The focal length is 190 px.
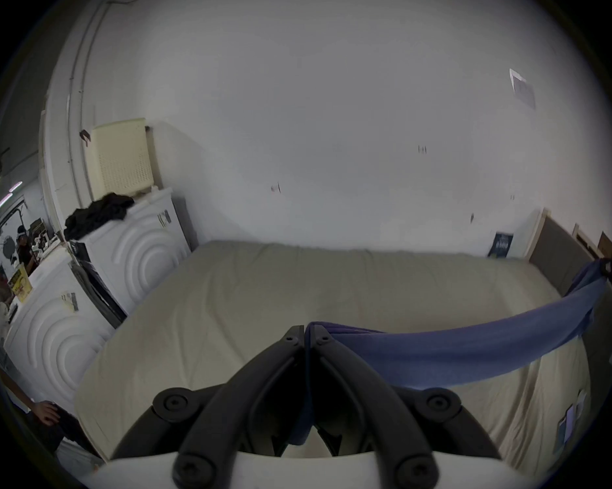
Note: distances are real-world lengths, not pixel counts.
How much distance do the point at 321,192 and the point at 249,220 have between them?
0.410 metres

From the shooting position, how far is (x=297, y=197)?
2.747 feet

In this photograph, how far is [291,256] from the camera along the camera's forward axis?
791mm

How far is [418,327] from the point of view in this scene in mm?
438

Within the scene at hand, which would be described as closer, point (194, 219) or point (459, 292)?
point (459, 292)

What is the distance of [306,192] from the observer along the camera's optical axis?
32.12 inches

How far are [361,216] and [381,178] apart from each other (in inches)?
7.71

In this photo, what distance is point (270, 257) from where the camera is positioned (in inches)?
31.24

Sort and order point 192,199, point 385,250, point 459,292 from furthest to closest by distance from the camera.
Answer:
1. point 192,199
2. point 385,250
3. point 459,292

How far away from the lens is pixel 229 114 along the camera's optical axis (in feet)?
2.238

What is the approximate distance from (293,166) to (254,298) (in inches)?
22.11

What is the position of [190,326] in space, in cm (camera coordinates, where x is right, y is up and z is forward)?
(-36.1, -25.6, 47.4)

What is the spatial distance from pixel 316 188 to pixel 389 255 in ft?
1.416

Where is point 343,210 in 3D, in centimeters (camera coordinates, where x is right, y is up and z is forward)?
(16.8, 15.2, 82.1)

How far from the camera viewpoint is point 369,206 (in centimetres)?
78.3

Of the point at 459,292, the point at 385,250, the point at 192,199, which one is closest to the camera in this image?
the point at 459,292

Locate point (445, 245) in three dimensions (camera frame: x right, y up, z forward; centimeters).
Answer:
(70.9, -0.3, 77.7)

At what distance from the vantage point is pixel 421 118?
0.534 meters

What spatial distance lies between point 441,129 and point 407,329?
2.509ft

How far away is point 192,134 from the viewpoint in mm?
758

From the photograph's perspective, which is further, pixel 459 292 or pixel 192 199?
pixel 192 199

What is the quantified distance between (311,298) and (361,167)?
21.60 inches

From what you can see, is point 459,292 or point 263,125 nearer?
point 459,292
